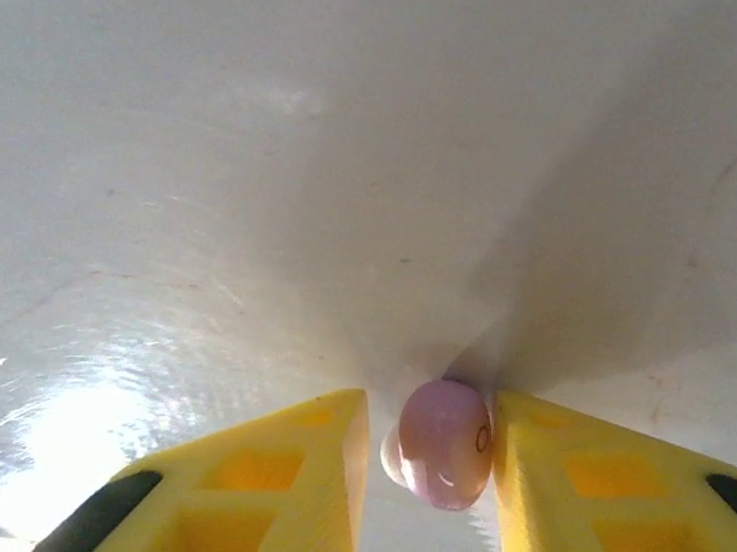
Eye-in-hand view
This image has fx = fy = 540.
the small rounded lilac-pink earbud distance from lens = 8.6 centimeters
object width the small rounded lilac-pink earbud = 1.8 centimeters
